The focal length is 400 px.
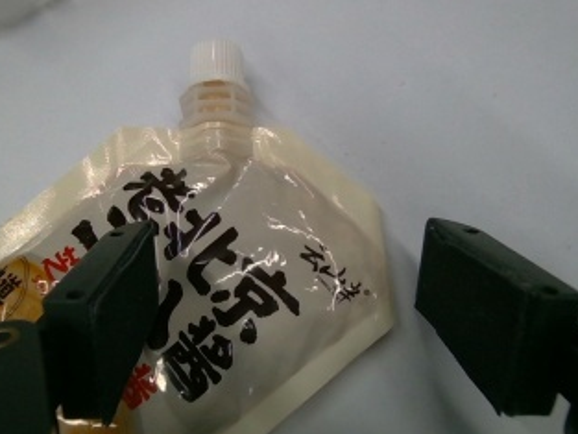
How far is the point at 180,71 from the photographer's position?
0.139 meters

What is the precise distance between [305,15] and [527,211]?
0.318 feet

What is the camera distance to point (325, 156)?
0.123 metres

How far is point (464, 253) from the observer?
0.249 ft

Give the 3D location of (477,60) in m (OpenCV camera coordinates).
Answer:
(0.060, -0.050, 0.133)

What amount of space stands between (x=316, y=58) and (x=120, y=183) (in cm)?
7.7

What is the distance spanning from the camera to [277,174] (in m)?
0.111

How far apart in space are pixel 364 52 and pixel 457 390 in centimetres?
10.5

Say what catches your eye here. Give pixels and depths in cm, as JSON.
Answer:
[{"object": "pouch", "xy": [231, 265], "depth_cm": 9.5}]

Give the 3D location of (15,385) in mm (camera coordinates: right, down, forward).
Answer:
(-34, 21, 46)

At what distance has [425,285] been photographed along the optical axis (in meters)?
0.095

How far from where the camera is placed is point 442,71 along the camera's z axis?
0.133 metres

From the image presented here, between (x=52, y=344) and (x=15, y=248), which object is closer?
(x=52, y=344)

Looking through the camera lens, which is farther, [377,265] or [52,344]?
[377,265]

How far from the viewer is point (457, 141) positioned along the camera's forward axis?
4.83 inches

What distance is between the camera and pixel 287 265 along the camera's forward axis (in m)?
0.097

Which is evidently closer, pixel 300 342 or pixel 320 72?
pixel 300 342
